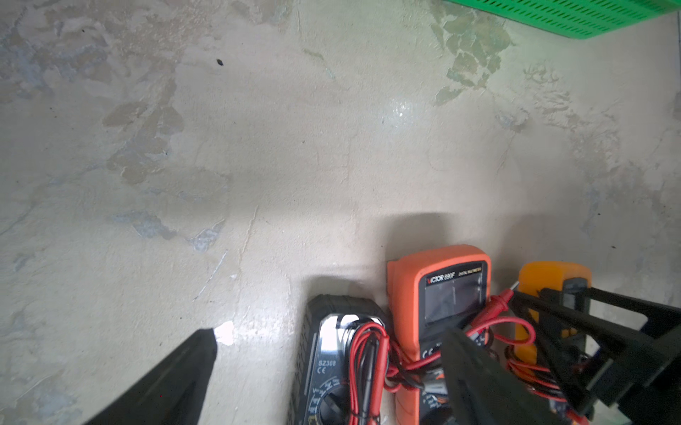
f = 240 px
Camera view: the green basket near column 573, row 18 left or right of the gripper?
Right.
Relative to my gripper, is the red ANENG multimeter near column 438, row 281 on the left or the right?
Right.
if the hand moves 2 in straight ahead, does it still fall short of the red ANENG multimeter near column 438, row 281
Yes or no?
Yes.
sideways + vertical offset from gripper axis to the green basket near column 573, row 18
Right by 23.2 cm; up by 13.6 cm.
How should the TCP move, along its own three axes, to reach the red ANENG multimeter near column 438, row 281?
Right by 7.8 cm; down by 3.6 cm; forward by 7.1 cm.
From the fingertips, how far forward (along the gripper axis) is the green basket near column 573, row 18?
21.8 cm.
